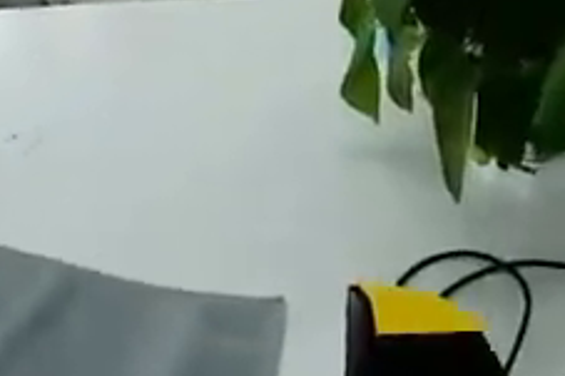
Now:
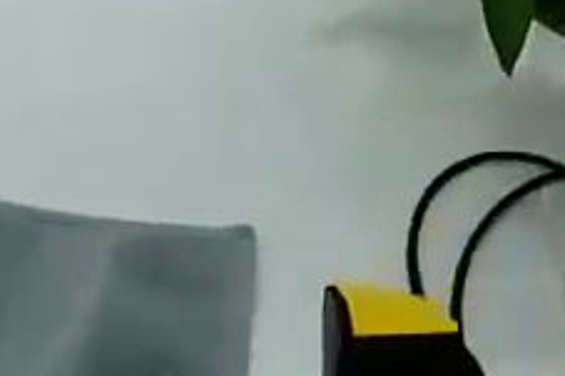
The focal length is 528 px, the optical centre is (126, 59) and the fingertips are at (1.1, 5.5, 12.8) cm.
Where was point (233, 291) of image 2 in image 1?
[266, 343]
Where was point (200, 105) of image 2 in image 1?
[251, 213]
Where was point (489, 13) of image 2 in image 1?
[444, 163]
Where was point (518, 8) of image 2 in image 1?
[459, 161]
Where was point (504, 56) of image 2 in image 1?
[453, 191]
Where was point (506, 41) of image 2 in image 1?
[453, 182]
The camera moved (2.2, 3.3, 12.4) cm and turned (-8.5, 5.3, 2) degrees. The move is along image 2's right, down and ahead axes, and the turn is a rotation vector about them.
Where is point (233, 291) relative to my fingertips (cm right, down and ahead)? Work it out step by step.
Same point in image 1: (266, 343)
Lens distortion: too large to triangulate
Depth by eye ≈ 19.3 cm
Right of the camera ≈ 4.2 cm
Down from the camera ≈ 9.3 cm
From the fingertips = (right, down, depth) − fingertips = (4.2, 9.3, 19.3) − (1.1, 5.5, 12.8) = (3.1, 3.8, 6.5) cm
Between the fingers? no
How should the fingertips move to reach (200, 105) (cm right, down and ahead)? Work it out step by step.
Same point in image 1: (251, 213)
Lens distortion: too large to triangulate
Depth by eye ≈ 30.7 cm
Right of the camera = (x − centre x) × depth ÷ focal length = (200 − 126) × 30.7 ÷ 528 = 4.3 cm
Down from the camera = (y − centre y) × depth ÷ focal length = (105 − 59) × 30.7 ÷ 528 = 2.7 cm
From the fingertips = (right, down, depth) − fingertips = (4.3, 2.7, 30.7) − (1.1, 5.5, 12.8) = (3.2, -2.8, 17.9) cm
Between the fingers? no
